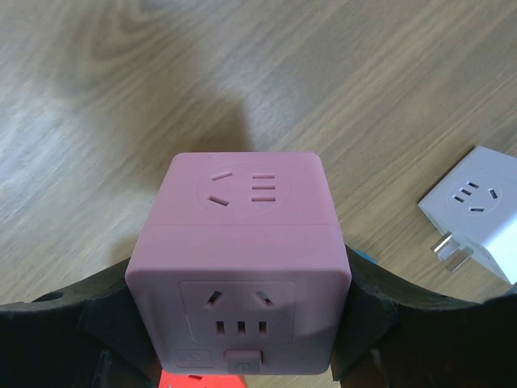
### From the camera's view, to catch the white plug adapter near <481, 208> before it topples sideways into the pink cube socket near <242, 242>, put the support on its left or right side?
left

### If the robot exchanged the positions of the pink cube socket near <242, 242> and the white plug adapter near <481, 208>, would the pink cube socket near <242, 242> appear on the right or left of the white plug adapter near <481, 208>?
right

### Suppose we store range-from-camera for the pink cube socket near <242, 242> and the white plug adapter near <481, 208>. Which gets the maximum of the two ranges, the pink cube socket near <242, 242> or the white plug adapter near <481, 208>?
the white plug adapter

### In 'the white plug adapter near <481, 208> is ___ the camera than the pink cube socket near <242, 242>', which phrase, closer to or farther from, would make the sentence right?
farther from

